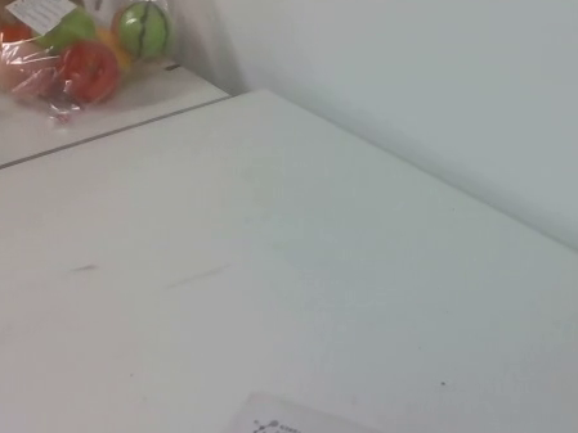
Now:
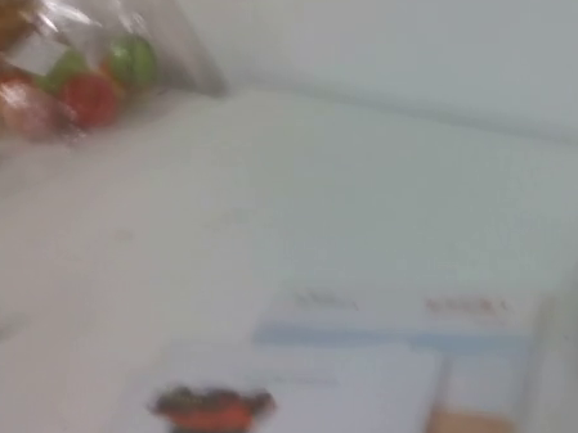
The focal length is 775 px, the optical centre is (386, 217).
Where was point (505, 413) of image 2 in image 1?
out of view
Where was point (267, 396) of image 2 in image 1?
out of view
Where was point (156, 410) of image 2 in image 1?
out of view
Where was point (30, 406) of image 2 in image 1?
out of view
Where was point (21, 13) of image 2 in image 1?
out of view
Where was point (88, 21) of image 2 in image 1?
out of view
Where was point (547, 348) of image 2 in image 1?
out of view
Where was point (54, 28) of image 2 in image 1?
out of view
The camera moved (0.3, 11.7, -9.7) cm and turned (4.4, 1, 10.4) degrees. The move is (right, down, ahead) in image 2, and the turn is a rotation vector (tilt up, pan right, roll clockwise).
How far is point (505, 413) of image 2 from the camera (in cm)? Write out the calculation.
In image 1: out of view, so can't triangulate
Depth by eye ≈ 50.7 cm
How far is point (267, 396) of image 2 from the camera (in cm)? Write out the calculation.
In image 1: out of view, so can't triangulate
Depth by eye ≈ 53.7 cm
